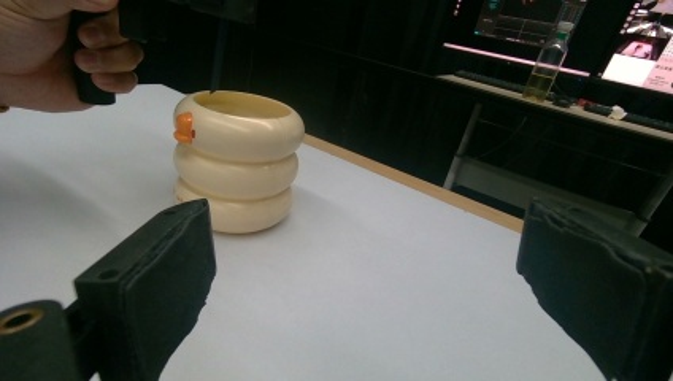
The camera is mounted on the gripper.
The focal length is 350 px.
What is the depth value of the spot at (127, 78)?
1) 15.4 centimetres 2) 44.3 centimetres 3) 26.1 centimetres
3)
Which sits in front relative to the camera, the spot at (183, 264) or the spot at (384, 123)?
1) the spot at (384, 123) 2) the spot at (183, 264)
2)
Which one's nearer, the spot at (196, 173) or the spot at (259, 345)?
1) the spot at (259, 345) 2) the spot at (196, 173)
1)
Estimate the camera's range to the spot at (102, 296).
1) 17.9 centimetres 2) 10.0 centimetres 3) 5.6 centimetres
3)
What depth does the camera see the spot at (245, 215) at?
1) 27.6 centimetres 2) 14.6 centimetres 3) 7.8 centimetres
1)
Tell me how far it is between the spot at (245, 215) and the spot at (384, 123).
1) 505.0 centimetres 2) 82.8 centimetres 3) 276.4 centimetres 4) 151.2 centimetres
4)
